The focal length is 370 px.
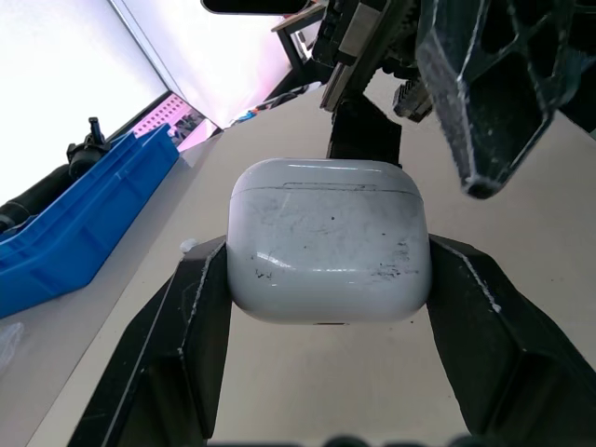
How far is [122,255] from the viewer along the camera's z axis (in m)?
0.421

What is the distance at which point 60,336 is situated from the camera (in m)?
0.334

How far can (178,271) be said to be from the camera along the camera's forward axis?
0.258 ft

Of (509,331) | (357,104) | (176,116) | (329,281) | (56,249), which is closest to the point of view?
(509,331)

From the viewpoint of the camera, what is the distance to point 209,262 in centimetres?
8.2

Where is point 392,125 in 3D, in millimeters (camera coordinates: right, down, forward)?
(32, -34, 127)

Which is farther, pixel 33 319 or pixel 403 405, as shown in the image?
pixel 33 319

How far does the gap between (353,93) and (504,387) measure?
0.318ft

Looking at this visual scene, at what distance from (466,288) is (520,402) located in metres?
0.022

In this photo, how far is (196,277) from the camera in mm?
76

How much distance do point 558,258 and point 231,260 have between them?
0.158m

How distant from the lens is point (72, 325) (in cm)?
34.2

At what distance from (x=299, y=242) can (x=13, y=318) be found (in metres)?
0.478

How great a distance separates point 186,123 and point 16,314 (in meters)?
0.780

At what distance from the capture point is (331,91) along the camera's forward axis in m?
0.131

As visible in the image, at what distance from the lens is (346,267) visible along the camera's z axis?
82 millimetres

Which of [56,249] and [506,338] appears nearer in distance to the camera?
[506,338]

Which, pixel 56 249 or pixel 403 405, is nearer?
pixel 403 405

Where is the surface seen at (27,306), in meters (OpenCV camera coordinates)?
(-0.311, 0.095, 0.414)

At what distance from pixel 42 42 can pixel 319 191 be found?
114.7 cm

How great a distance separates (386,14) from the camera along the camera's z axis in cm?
9.9

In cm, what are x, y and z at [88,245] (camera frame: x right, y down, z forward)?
(-23.8, 2.4, 41.0)

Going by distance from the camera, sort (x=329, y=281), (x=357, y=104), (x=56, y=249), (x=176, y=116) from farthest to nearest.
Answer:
(x=176, y=116) → (x=56, y=249) → (x=357, y=104) → (x=329, y=281)
